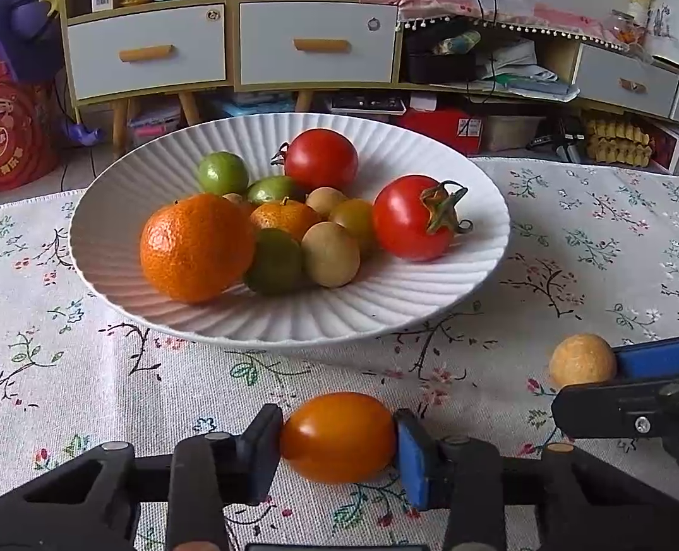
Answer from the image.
For point <226, 92> and point <414, 234>, whose distance to the camera is larger?

point <226, 92>

For point <208, 247> and point <319, 142>, whose distance to the camera is larger?

point <319, 142>

For point <535, 394> and point <371, 5>, whose distance to the camera is larger?

point <371, 5>

What distance separates point <644, 99> from the camera?

~1192 millimeters

How far do you reckon point <371, 5> is from point <644, 99>?

~930 millimeters

